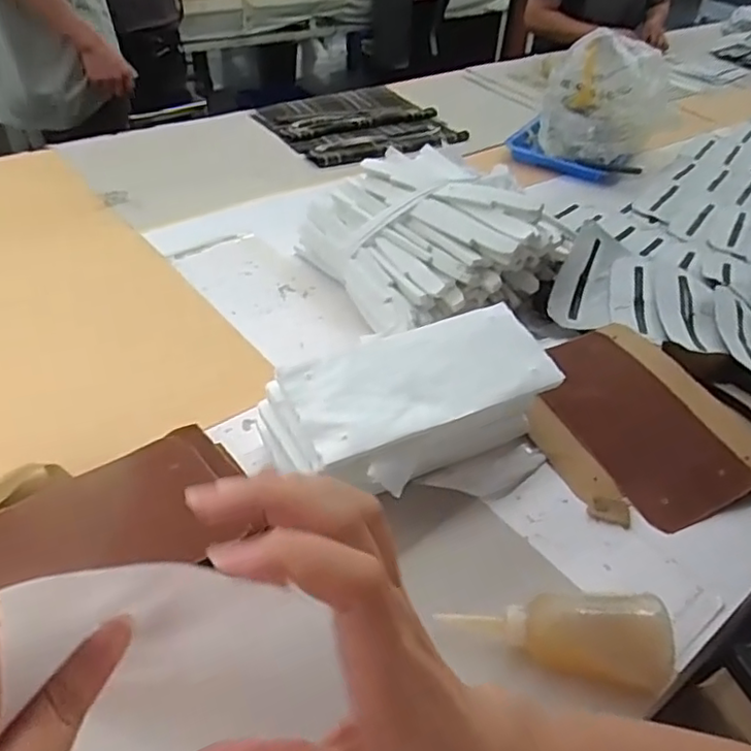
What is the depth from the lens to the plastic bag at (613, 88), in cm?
120.6
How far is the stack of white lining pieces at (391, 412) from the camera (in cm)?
62.7
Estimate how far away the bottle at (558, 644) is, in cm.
49.0
